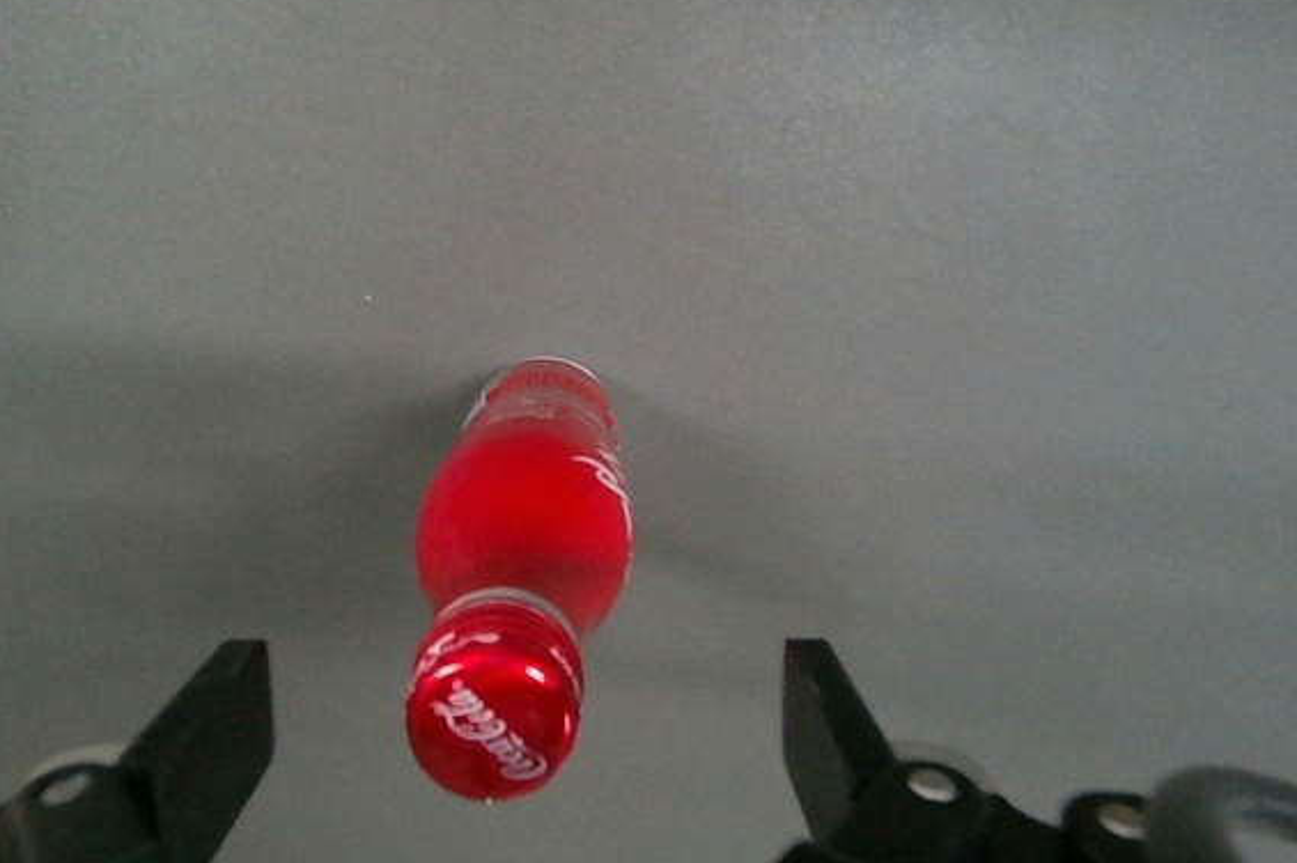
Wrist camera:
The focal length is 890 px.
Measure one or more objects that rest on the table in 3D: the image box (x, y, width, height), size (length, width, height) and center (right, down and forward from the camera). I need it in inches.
1. red Coca-Cola bottle: [406, 358, 225, 441]; [1.8, 1.5, 7.4]; [-1.1, 0.5, 8.8] in

